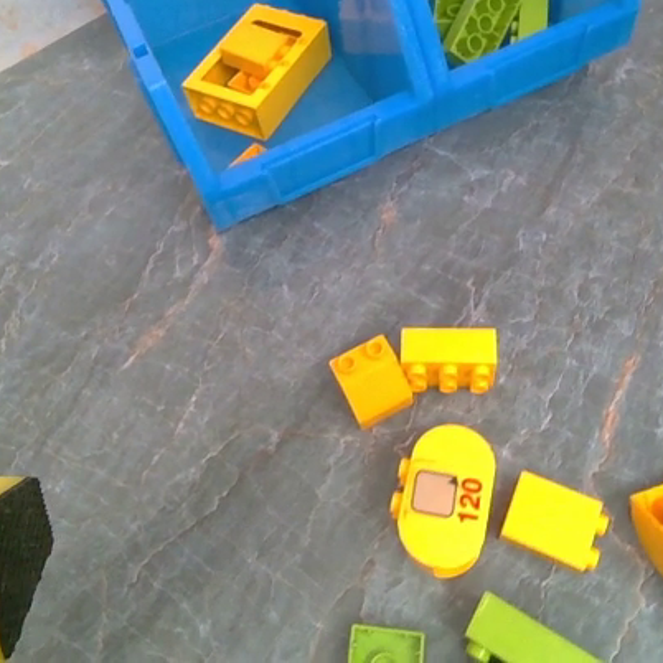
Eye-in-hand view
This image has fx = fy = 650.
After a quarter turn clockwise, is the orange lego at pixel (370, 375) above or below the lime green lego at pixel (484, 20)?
Above.
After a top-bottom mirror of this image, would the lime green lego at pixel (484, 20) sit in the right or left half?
Right.
